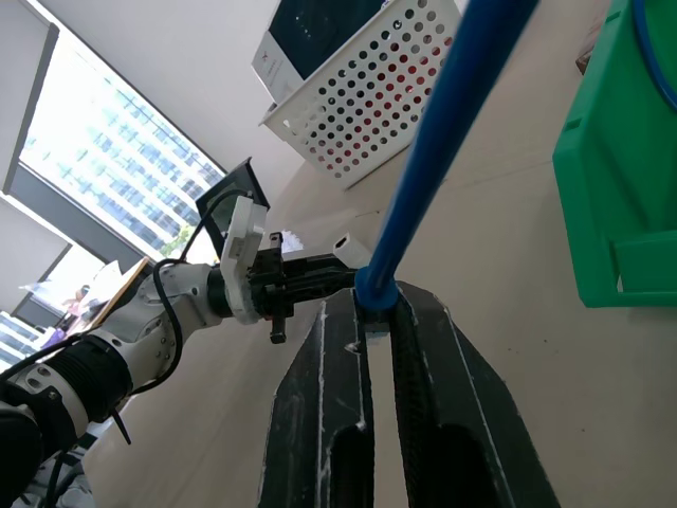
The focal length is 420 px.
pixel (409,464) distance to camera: 6.7 cm.
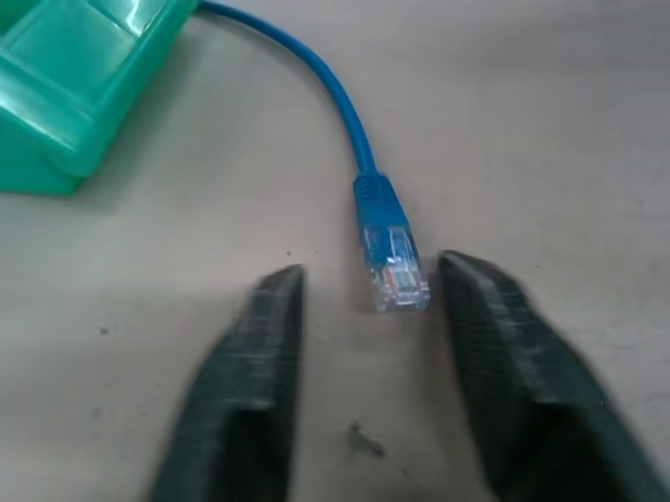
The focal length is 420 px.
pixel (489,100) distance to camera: 13.7 cm.
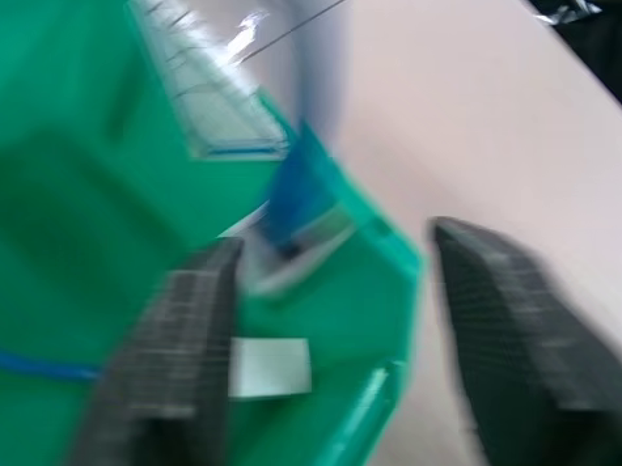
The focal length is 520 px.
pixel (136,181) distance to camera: 20.4 cm.
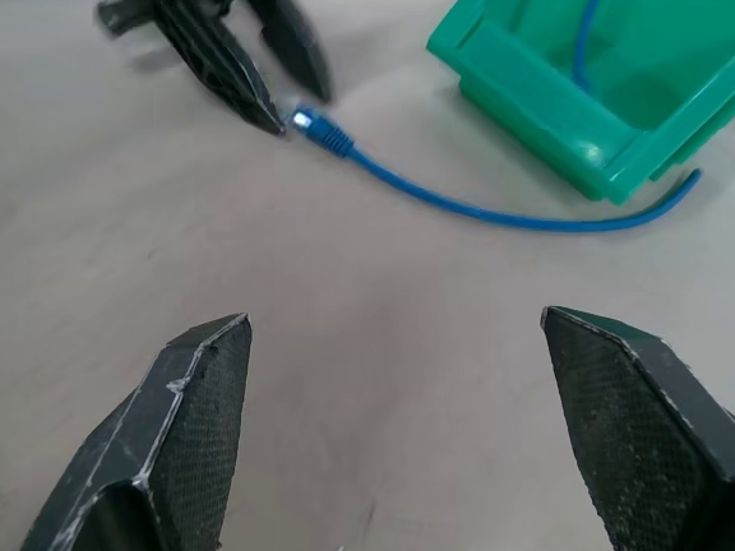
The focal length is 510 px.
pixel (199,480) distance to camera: 6.9 cm.
